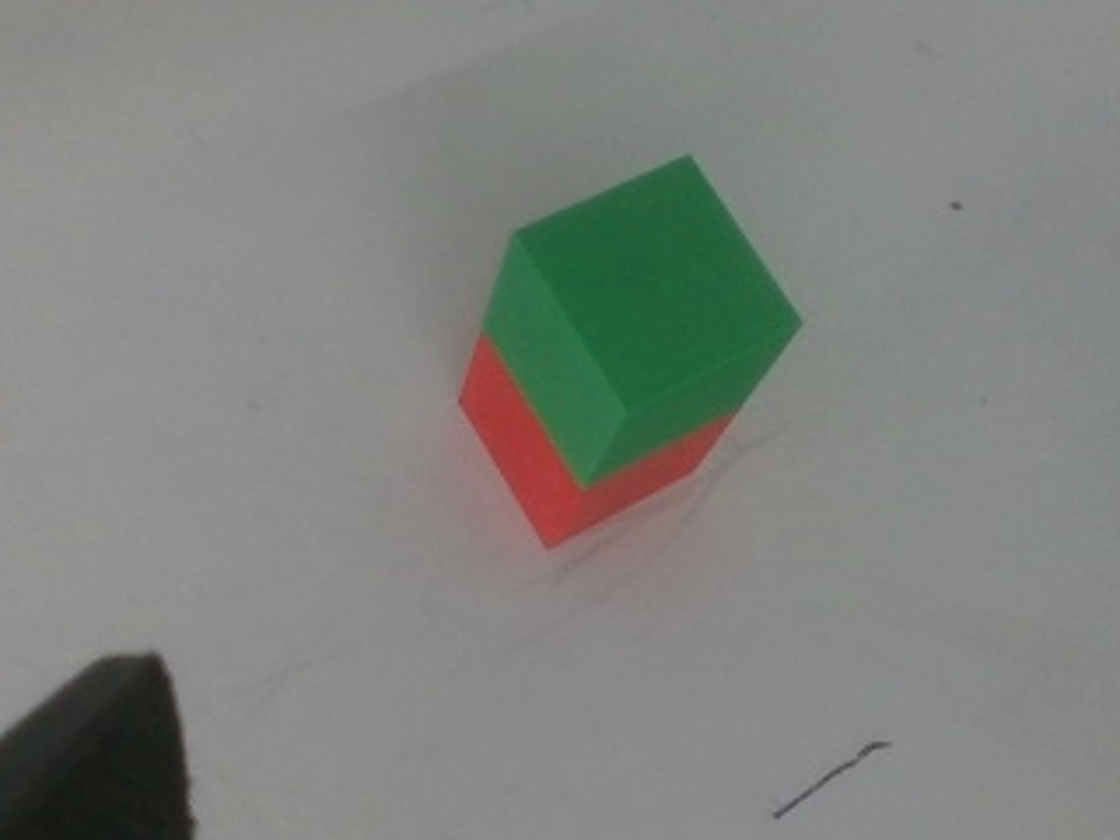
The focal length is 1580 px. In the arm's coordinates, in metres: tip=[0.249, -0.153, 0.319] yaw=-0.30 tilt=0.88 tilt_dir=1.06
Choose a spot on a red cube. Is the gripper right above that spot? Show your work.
Red cube: at (523, 446)
Where the gripper would land: below the image
Gap right in the image ≈ 0.027 m
Gap up in the image ≈ 0.142 m
Image right, in the arm's axes = (cos(yaw), sin(yaw)) = (cos(-0.30), sin(-0.30)) = (0.955, -0.296)
Image up, in the arm's axes = (-sin(yaw), cos(yaw)) = (0.296, 0.955)
Move = gap right × image right + gap up × image up = 0.027 × (0.955, -0.296) + 0.142 × (0.296, 0.955) = (0.068, 0.128) m
New position = tip + move = (0.249, -0.153) + (0.068, 0.128) = (0.317, -0.025) m
Distance to move = √(0.068² + 0.128²) = 0.145 m
Lined up (within 0.02 m)? 0.145 ≥ 0.02, so no
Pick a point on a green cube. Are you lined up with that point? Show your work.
Green cube: at (635, 306)
Where the gripper would land: below the image
Gap right in the image ≈ 0.041 m
Gap up in the image ≈ 0.147 m
Image right, in the arm's axes = (cos(yaw), sin(yaw)) = (cos(-0.30), sin(-0.30)) = (0.955, -0.296)
Image up, in the arm's axes = (-sin(yaw), cos(yaw)) = (0.296, 0.955)
Move = gap right × image right + gap up × image up = 0.041 × (0.955, -0.296) + 0.147 × (0.296, 0.955) = (0.083, 0.128) m
New position = tip + move = (0.249, -0.153) + (0.083, 0.128) = (0.332, -0.025) m
Distance to move = √(0.083² + 0.128²) = 0.153 m
Lined up (within 0.02 m)? 0.153 ≥ 0.02, so no
